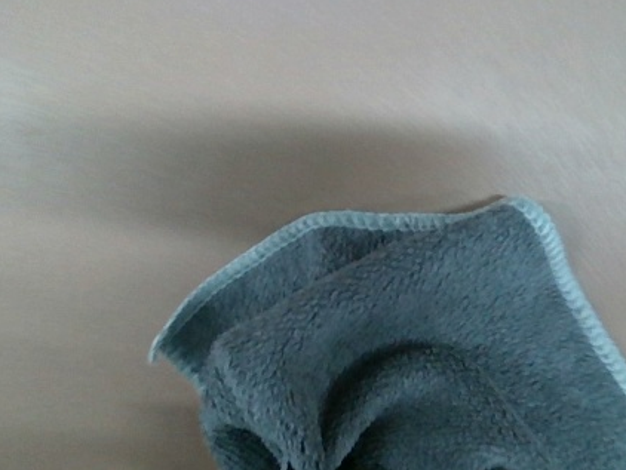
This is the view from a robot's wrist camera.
Query: Tell me how far into the scene the towel @ [427, 375] sits, measured from the camera.
Result: 15.1 cm
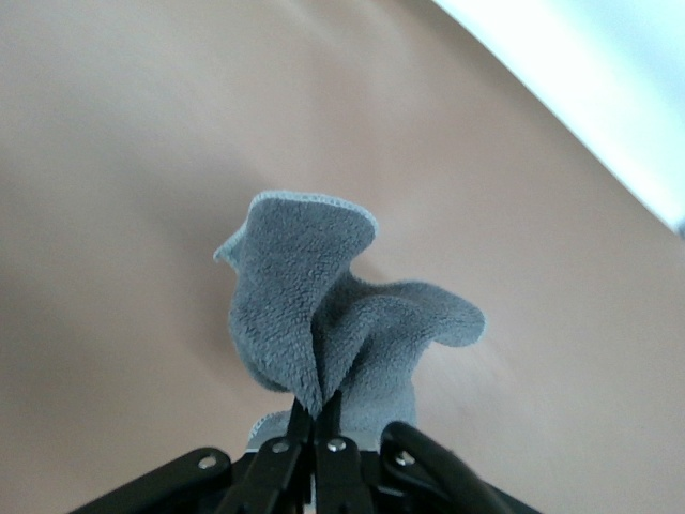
Query: Tell me how far into the scene the towel @ [332, 321] sits, measured from the camera.
Result: 15.8 cm
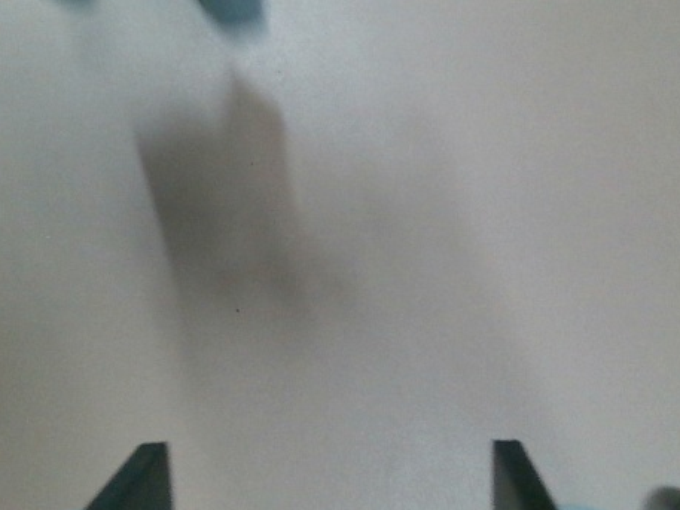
Query: Tell me how far into the scene the spot at pixel [423, 479] sits, measured from the camera.
Result: 40.0 cm
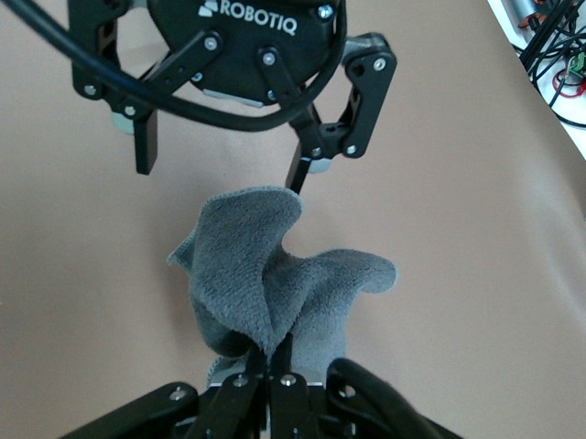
Query: Tell me how far into the scene the spot at pixel [150, 274] sits, measured from the camera.
Result: 40.5 cm
